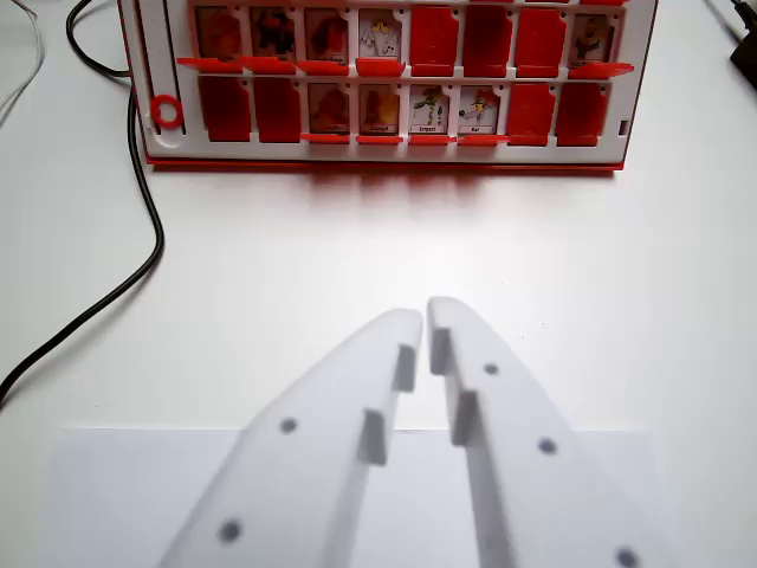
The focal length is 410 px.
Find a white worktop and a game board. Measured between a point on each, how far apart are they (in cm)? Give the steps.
White worktop: pixel (355, 249), depth ≈ 24.9 cm
Game board: pixel (383, 152), depth ≈ 26.3 cm
Difference in the image plane ≈ 6.6 cm
Depth difference = 26.3 − 24.9 = 1.4 cm
Total distance = √(difference in the image plane² + depth difference²) = √(6.6² + 1.4²) = 6.7 cm
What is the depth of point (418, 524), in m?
0.184
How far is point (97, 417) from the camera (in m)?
0.202
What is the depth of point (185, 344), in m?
0.220
